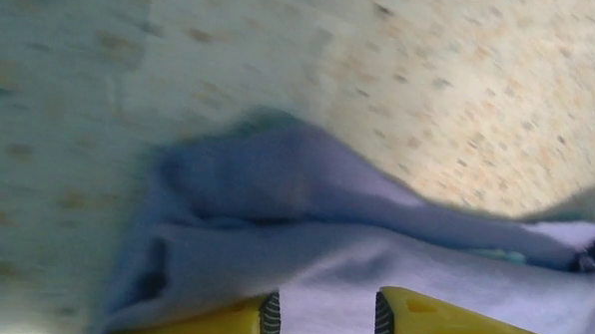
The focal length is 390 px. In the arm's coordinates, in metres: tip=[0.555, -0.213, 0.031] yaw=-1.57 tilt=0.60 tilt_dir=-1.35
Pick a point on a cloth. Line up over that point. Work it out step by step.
Cloth: pixel (276, 208)
Going straight down, the gripper lands at: (307, 287)
Offset right in the picture ≈ -0.007 m
Offset up in the picture ≈ 0.023 m
Picture right, in the arm's axes = (cos(yaw), sin(yaw)) = (cos(-1.57), sin(-1.57)) = (0.001, -1.000)
Picture up, in the arm's axes = (-sin(yaw), cos(yaw)) = (1.000, 0.001)
Move = offset right × picture right + offset up × picture up = -0.007 × (0.001, -1.000) + 0.023 × (1.000, 0.001) = (0.023, 0.007) m
Target = tip + move = (0.555, -0.213) + (0.023, 0.007) = (0.578, -0.206) m
Length of the move = √(0.023² + 0.007²) = 0.024 m
Already lined up (within 0.02 m)? 0.024 ≥ 0.02, so no
